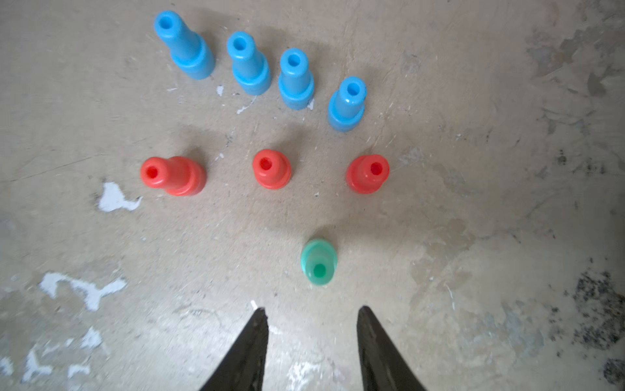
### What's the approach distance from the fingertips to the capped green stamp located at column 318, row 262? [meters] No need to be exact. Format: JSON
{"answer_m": 0.04}

